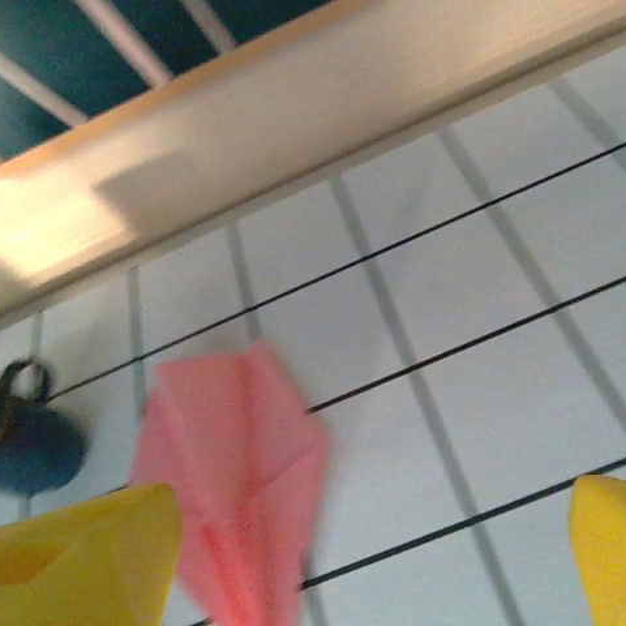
Left or right: where is the dark cup @ [8, 442] relative to the jaws? Format: JSON
Answer: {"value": "left"}
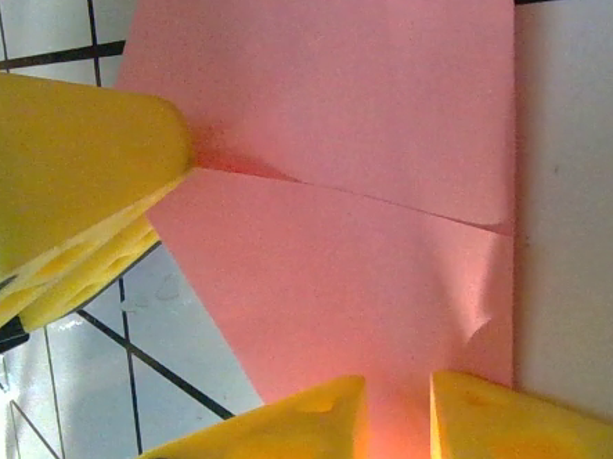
Left or right: where is the paper @ [323, 284] relative to the jaws? Format: JSON
Answer: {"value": "left"}
